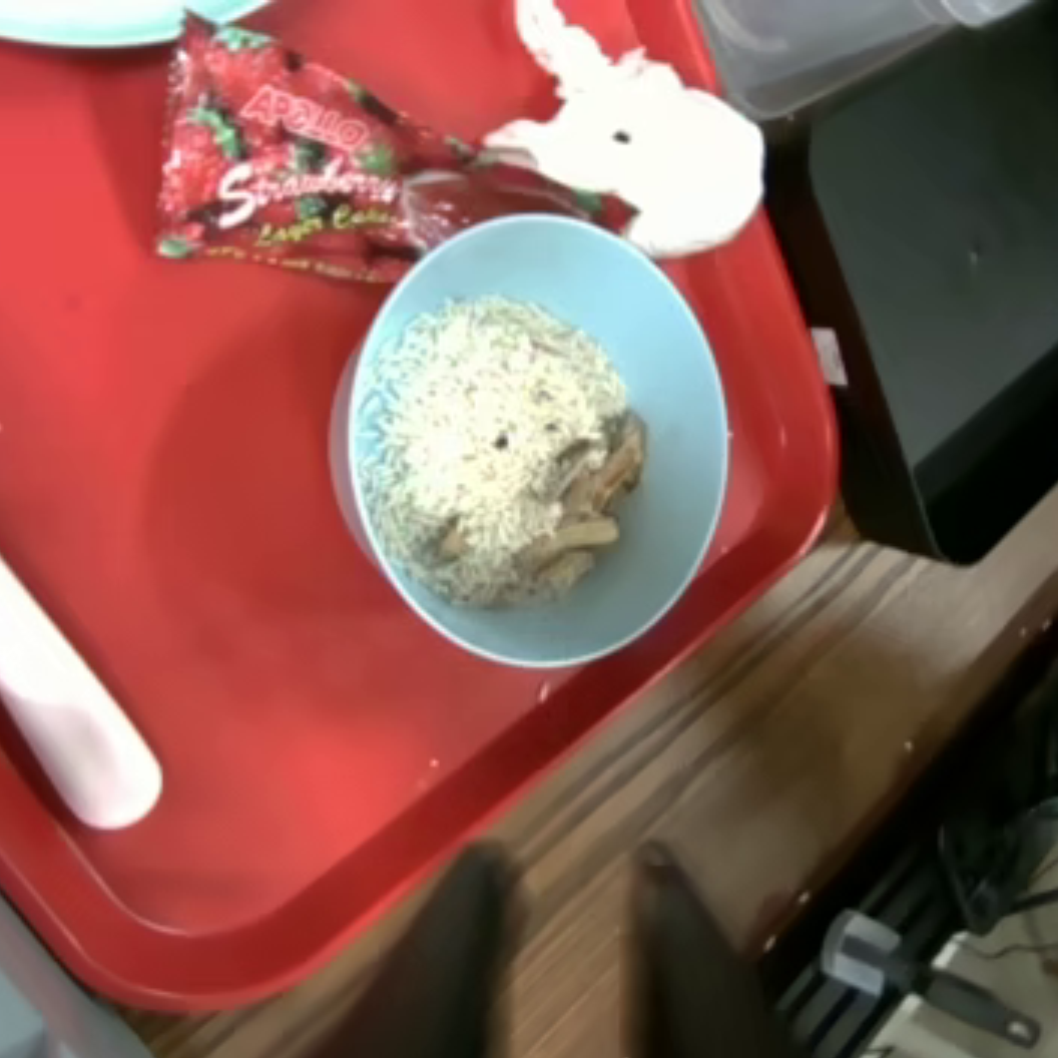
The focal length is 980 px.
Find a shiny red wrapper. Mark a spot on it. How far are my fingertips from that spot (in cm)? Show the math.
Where the fingertips would meet: at (562, 888), depth ≈ 9.5 cm
Shiny red wrapper: at (314, 184), depth ≈ 25.6 cm
Forward = object depth - fingertip depth = 25.6 - 9.5 = 16.1 cm
Right of the fingertips ≈ -6.7 cm
Down from the fingertips ≈ -12.8 cm
Distance = √(forward² + right² + down²) = √(16.1² + (-6.7)² + (-12.8)²) = 21.6 cm
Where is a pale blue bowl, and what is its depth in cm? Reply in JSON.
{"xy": [548, 259], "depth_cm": 27.2}
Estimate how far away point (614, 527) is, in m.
0.302
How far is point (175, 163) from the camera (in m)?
0.234
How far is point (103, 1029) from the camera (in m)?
0.232
